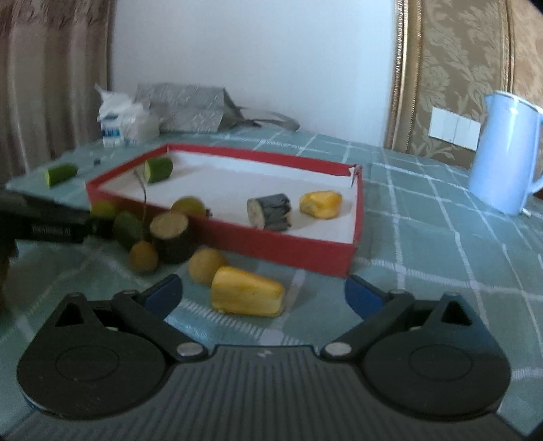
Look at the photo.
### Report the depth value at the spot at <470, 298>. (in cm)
approx. 16.8 centimeters

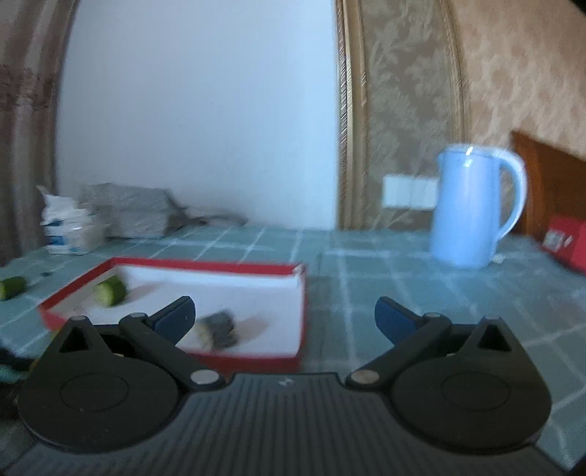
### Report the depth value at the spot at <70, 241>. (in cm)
approx. 47.1 centimeters

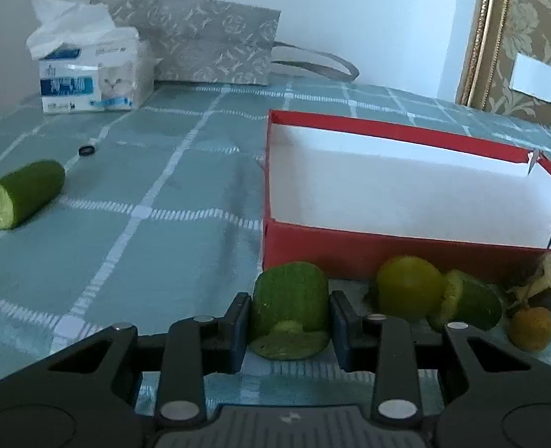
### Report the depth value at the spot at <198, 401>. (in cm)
approx. 6.5 centimeters

